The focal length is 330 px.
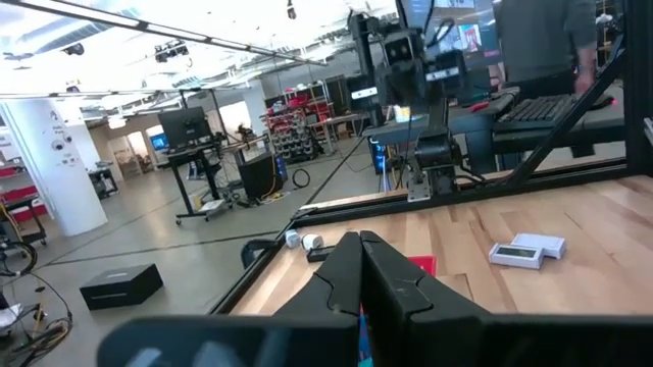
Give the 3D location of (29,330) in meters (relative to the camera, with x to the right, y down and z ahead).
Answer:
(-2.299, 1.108, 2.509)

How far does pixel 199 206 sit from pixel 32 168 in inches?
81.83

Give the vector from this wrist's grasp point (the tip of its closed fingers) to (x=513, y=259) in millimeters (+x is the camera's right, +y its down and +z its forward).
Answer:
(241, 81, 338)

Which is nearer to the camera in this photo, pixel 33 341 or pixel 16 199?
pixel 33 341

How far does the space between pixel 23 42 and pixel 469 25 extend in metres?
4.911

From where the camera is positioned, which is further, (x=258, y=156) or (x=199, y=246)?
(x=258, y=156)

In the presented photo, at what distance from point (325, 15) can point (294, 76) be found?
98.5 centimetres

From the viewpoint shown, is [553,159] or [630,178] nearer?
[630,178]

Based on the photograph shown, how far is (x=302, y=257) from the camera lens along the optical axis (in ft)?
2.146

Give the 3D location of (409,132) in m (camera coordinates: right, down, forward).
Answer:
(0.254, -0.172, 1.045)

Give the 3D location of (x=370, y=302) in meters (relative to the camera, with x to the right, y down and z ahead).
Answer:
(0.011, 0.030, 0.084)

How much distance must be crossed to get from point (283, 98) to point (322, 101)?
0.630m

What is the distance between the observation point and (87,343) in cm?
218.0

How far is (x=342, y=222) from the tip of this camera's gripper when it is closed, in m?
0.675

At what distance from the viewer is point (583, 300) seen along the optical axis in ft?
1.179

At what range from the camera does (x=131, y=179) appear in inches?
212.21

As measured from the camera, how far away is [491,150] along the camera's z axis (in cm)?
98.5

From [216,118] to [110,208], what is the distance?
7.470 ft

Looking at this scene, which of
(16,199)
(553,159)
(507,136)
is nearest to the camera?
(553,159)

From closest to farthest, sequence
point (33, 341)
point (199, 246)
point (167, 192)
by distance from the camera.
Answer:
point (33, 341)
point (199, 246)
point (167, 192)

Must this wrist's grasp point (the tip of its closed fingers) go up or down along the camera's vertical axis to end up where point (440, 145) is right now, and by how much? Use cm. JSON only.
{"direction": "up", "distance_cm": 10.3}

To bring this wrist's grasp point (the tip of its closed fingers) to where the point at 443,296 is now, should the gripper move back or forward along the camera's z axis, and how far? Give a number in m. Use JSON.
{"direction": "back", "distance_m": 0.046}

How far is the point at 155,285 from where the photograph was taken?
9.006ft

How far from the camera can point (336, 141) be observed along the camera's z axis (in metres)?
5.437

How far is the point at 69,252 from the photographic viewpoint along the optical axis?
4.239 metres

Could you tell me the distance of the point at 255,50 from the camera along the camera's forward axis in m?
4.846

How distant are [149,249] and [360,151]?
324.8 centimetres
